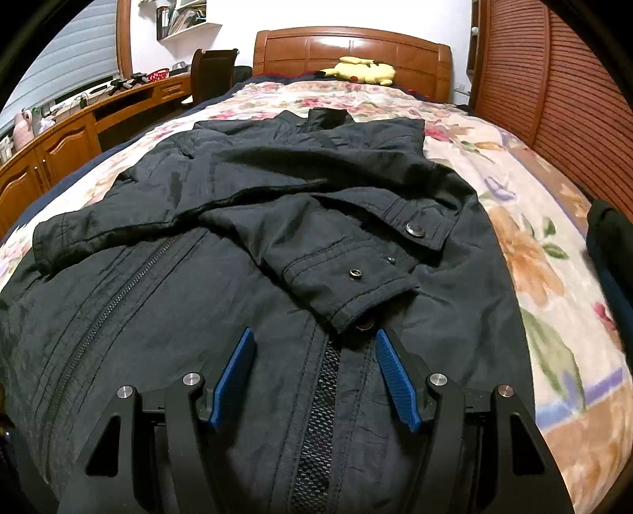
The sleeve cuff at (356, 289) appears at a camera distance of 11.5 centimetres.
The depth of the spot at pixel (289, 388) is 9.4 centimetres.
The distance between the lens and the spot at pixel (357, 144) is 27.8 centimetres.
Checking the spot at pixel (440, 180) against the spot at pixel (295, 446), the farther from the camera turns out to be the spot at pixel (440, 180).
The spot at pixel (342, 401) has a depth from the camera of 9.1 centimetres.
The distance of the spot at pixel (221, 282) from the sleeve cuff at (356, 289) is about 7.4 centimetres.
